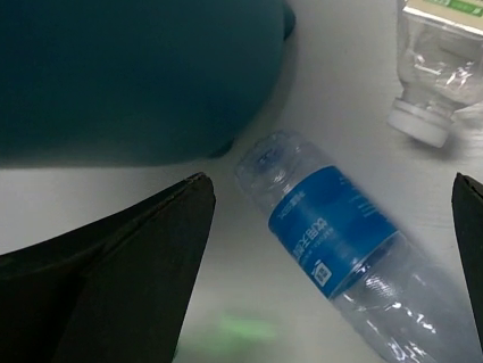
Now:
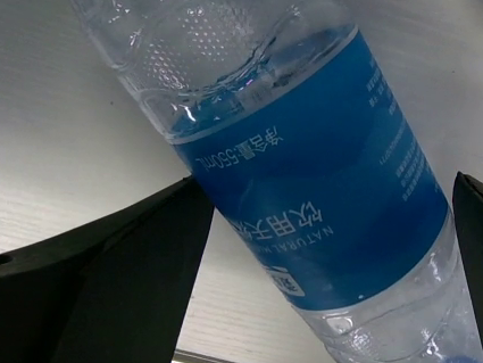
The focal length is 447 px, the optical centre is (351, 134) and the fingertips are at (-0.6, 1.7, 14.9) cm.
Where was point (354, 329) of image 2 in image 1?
[357, 294]
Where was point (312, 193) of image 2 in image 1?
[322, 217]
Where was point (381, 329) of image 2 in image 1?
[370, 289]
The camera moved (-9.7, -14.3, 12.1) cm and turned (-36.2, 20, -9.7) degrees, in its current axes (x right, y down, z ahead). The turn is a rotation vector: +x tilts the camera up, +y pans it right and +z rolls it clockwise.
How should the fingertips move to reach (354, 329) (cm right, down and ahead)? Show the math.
Same point in image 1: (357, 294)
Lens distortion: small
Corrected for the turn = (357, 294) rotated by (36.2, -20, 9.7) degrees = (188, -15)
Disparity in y = -15 − 329 = -344 px
Pixels from centre = -15 − 134 = -149 px
Depth = (focal length × move down − pixels from centre × move ahead) / disparity = (447 × (-14.3) − (-149) × 12.1) / (-344) = (-6392.1 − (-1802.9)) / (-344) = -4589.2 / (-344) = 13.3 cm
Right of the camera = (x − centre x) × depth / focal length = (354 − 351) × 13.3 / 447 = 0.1 cm
Down from the camera = (y − centre y) × depth / focal length = (329 − 134) × 13.3 / 447 = 5.8 cm
From the fingertips = (right, down, depth) − fingertips = (0.1, 5.8, 13.3) − (-0.6, 1.7, 14.9) = (0.7, 4.1, -1.6) cm
If I closed now, would that point be between the fingertips? maybe
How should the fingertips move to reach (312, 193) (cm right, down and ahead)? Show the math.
Same point in image 1: (322, 217)
Lens distortion: small
Corrected for the turn = (322, 217) rotated by (36.2, -20, 9.7) degrees = (149, -114)
Disparity in y = -114 − 193 = -307 px
Pixels from centre = -114 − 134 = -248 px
Depth = (focal length × move down − pixels from centre × move ahead) / disparity = (447 × (-14.3) − (-248) × 12.1) / (-307) = (-6392.1 − (-3000.8)) / (-307) = -3391.3 / (-307) = 11.0 cm
Right of the camera = (x − centre x) × depth / focal length = (312 − 351) × 11.0 / 447 = -1.0 cm
Down from the camera = (y − centre y) × depth / focal length = (193 − 134) × 11.0 / 447 = 1.5 cm
From the fingertips = (right, down, depth) − fingertips = (-1.0, 1.5, 11.0) − (-0.6, 1.7, 14.9) = (-0.4, -0.2, -3.9) cm
If I closed now, would that point be between the fingertips? no
